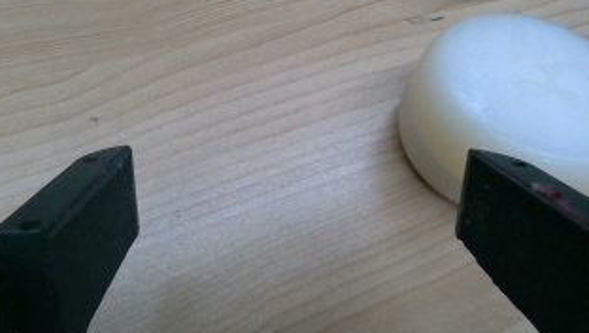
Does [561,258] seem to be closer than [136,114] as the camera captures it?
Yes

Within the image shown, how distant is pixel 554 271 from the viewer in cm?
7.3

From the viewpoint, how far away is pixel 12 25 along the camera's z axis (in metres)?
0.159

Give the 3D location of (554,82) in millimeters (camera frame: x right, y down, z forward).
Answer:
(75, -24, 123)

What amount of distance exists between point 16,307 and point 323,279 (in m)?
0.084

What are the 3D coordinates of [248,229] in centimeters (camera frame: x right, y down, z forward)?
(-1.5, 2.0, 13.1)

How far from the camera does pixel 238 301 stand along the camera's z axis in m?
0.120

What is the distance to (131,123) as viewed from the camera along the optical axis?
0.144 m

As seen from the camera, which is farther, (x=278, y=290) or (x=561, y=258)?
(x=278, y=290)

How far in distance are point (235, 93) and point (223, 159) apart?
0.098ft

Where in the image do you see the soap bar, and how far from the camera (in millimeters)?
(525, 103), 120 millimeters

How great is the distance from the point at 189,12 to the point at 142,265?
112 mm

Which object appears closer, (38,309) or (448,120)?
(38,309)

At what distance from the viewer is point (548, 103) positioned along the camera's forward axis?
120 millimetres

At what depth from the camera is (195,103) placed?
0.498ft

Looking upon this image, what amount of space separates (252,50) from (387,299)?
0.353ft

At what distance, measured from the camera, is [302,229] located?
133 millimetres

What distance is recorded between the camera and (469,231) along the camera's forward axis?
92 millimetres
